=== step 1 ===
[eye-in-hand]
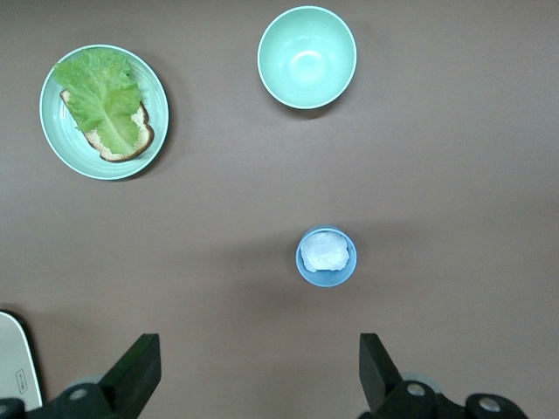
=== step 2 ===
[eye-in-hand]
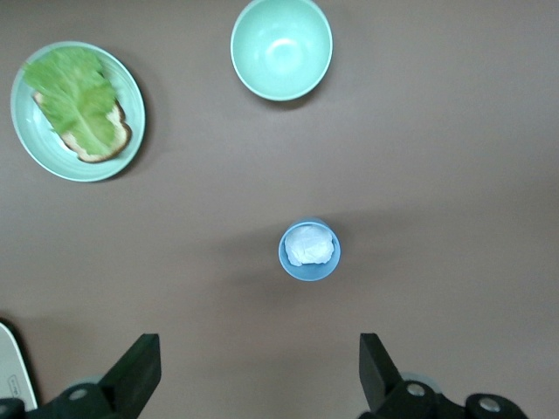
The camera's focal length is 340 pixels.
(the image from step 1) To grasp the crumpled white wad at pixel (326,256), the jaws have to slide right.
